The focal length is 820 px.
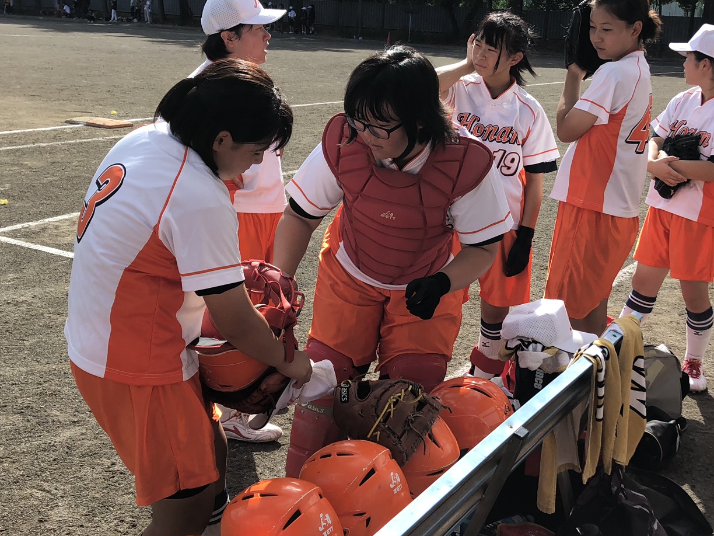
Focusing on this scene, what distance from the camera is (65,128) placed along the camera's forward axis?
12785 millimetres

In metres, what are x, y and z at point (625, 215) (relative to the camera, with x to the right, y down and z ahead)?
(1.47, -0.29, 4.38)

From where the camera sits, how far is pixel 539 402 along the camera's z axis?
2.57 metres

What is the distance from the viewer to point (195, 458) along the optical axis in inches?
108

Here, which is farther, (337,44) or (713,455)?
(337,44)

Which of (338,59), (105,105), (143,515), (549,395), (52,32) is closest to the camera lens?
(549,395)

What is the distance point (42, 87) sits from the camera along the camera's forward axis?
17.2m

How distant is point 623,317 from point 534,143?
1531 millimetres

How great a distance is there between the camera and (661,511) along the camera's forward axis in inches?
137

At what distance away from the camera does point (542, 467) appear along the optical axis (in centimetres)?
295

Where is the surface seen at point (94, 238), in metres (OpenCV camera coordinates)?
(-0.79, -0.09, 2.52)

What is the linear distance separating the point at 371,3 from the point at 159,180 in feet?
159

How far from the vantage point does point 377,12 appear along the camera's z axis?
4786cm

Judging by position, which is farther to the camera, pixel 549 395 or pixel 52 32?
pixel 52 32

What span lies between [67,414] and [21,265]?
8.65ft

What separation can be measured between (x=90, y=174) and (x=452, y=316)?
756 cm

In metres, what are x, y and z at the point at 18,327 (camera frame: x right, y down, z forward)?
(-2.25, 0.39, 5.64)

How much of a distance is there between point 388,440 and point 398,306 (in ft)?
1.90

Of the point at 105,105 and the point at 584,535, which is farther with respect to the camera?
the point at 105,105

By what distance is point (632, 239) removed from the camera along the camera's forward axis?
4488 millimetres

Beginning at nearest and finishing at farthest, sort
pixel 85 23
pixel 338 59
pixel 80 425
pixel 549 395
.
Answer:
pixel 549 395 → pixel 80 425 → pixel 338 59 → pixel 85 23

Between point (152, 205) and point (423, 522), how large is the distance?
3.85 ft

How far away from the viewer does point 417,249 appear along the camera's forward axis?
3.17 m
